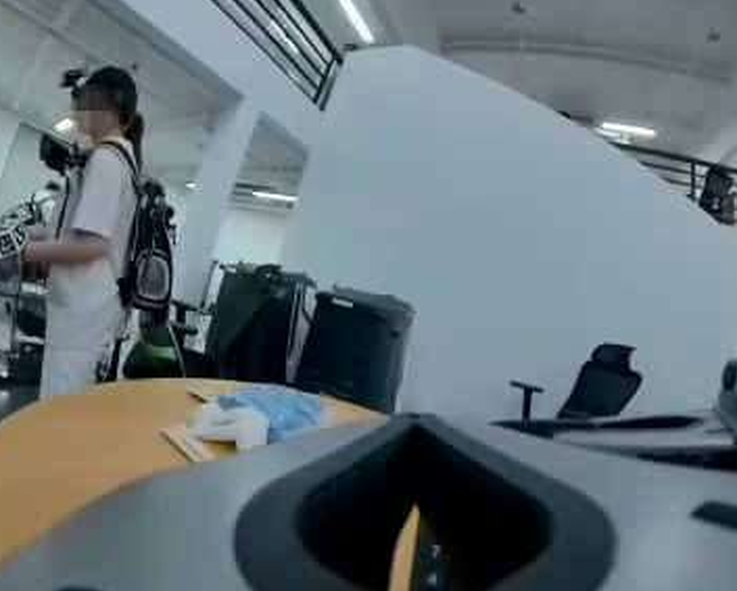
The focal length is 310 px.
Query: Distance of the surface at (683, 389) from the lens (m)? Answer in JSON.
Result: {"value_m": 1.521}
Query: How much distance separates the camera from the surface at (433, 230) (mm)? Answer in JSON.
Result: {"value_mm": 2343}
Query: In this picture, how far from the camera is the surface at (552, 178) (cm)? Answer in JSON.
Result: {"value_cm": 199.0}
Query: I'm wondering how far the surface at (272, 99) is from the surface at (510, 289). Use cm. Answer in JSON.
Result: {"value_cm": 248.6}
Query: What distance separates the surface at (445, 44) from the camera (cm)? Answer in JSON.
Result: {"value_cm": 462.8}
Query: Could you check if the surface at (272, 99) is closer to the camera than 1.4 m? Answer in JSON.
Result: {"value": false}
